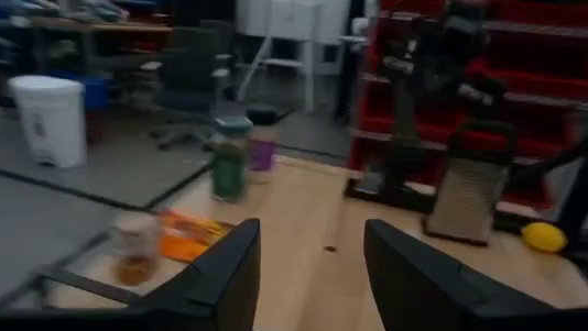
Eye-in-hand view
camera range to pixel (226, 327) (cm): 6.5
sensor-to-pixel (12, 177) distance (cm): 240.9
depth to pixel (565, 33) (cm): 181.1
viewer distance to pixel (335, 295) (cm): 54.6
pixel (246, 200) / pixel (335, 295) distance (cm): 20.8
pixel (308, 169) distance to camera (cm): 62.4
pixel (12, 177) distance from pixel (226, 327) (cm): 305.8
